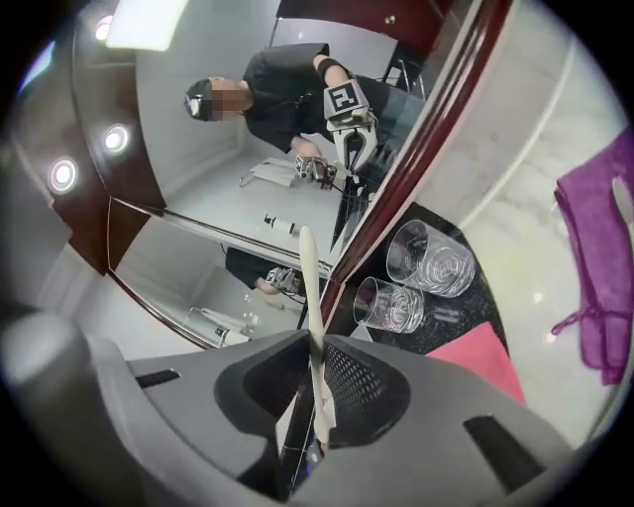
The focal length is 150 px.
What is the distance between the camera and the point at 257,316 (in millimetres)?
1505

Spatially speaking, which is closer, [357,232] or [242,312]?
[357,232]

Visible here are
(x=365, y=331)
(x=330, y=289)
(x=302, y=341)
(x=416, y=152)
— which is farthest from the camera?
(x=330, y=289)

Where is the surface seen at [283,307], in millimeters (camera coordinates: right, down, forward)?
(-398, 585, 1629)

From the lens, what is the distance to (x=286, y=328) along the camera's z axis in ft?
4.952

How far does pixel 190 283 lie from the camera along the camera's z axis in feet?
4.726

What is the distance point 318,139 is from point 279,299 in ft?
5.807

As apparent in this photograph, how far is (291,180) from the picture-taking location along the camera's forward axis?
1081mm

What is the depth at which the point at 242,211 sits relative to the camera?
2.688 ft

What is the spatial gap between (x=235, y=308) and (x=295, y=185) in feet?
4.694

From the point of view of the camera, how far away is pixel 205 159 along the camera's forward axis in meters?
1.020

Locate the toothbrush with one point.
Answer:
(310,298)

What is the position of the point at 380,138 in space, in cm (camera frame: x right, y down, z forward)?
(29.3, -55.8, 56.6)

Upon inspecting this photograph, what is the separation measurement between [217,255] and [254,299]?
79.9 cm

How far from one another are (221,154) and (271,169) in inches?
26.98

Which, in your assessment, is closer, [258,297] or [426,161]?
[426,161]

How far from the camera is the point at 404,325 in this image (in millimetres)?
198

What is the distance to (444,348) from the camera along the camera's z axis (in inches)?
5.09
